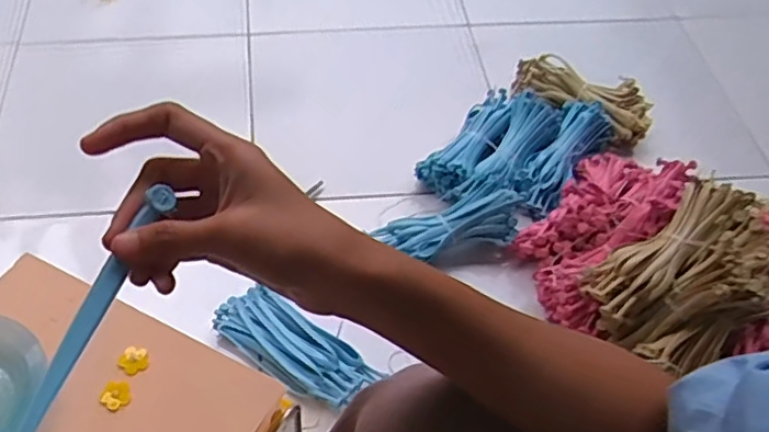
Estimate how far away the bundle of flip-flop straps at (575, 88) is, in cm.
102.5
